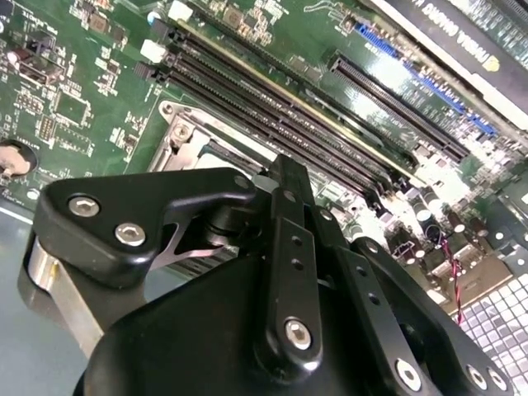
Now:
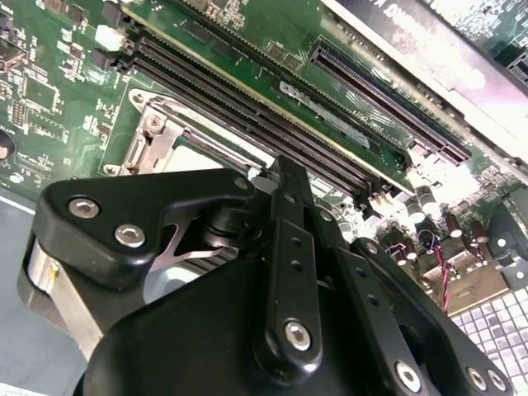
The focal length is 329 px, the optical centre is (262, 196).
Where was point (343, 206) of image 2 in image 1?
[355, 209]
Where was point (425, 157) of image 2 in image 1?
[428, 157]
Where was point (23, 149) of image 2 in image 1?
[45, 164]
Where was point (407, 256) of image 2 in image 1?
[416, 255]
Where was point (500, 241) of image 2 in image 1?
[498, 234]
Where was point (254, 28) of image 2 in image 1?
[279, 45]
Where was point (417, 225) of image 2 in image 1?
[423, 223]
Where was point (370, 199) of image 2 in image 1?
[383, 197]
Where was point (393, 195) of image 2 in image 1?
[403, 192]
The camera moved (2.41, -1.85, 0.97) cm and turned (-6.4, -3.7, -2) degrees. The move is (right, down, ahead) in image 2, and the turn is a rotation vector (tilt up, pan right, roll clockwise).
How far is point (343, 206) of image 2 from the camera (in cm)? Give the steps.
In image 1: (355, 209)
Lens distortion: small
Without the rotation = (355, 209) rotated by (6.4, 3.7, 2) degrees = (379, 176)
Disparity in x = 379 - 343 = 36 px
Pixels from centre = 379 - 262 = 117 px
Depth = (focal length * move right - pixels from centre * move ahead) / disparity = (329 * 2.41 - 117 * 0.97) / 36 = (792.89 - 113.49) / 36 = 679.4 / 36 = 18.9 cm
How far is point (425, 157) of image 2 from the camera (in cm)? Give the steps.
In image 1: (428, 157)
Lens distortion: small
Without the rotation = (428, 157) rotated by (6.4, 3.7, 2) degrees = (461, 124)
Disparity in x = 461 - 425 = 36 px
Pixels from centre = 461 - 262 = 199 px
Depth = (focal length * move right - pixels from centre * move ahead) / disparity = (329 * 2.41 - 199 * 0.97) / 36 = (792.89 - 193.03) / 36 = 599.86 / 36 = 16.7 cm
